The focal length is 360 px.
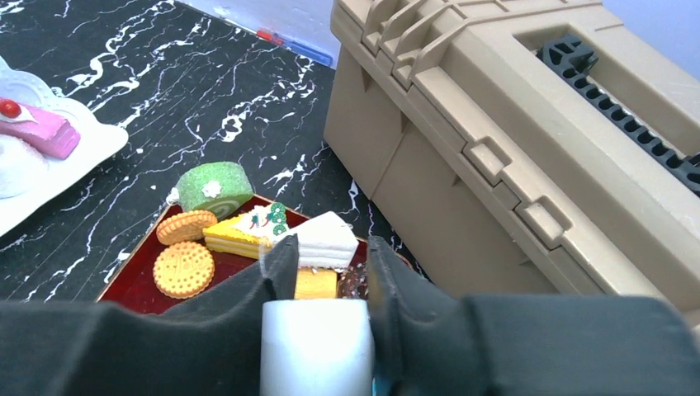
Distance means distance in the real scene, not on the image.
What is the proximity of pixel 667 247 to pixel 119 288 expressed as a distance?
0.36 meters

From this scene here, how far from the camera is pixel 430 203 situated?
310 millimetres

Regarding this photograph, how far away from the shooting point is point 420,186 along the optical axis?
0.31m

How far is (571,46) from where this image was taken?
0.826 feet

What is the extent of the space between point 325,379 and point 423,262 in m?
0.29

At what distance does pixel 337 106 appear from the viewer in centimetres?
37.5

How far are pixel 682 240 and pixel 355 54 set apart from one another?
23.6cm

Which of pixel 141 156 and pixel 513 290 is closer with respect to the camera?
pixel 513 290

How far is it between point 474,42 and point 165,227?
0.898 feet

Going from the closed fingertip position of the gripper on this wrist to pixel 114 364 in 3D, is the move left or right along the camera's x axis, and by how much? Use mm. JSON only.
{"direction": "left", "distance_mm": 20}

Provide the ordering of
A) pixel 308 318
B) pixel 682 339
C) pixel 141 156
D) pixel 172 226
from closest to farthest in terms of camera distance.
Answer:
pixel 682 339
pixel 308 318
pixel 172 226
pixel 141 156

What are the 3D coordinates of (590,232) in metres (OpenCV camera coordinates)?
(0.133, 0.017, 0.196)

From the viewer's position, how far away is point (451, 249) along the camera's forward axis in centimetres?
31.1

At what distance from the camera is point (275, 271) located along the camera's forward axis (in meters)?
0.11

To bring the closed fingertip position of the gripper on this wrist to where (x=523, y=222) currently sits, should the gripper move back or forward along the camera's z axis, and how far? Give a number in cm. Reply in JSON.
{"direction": "forward", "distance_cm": 6.6}

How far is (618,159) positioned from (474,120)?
81 millimetres

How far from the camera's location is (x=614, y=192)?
186 millimetres

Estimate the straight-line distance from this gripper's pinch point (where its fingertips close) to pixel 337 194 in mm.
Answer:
253

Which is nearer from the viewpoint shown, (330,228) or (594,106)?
(594,106)

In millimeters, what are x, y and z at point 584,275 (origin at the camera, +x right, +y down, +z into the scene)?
(127, 40, 193)

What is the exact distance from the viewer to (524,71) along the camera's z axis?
0.709 ft

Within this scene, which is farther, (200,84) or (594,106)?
(200,84)

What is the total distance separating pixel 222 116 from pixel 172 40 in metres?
0.15

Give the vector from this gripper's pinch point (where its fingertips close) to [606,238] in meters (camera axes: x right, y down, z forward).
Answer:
(0.148, 0.003, 0.045)

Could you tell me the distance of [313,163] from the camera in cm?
41.6

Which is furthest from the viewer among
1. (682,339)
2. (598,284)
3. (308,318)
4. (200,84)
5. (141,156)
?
(200,84)

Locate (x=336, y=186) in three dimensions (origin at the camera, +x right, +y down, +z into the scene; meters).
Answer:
(-0.016, -0.017, 0.406)
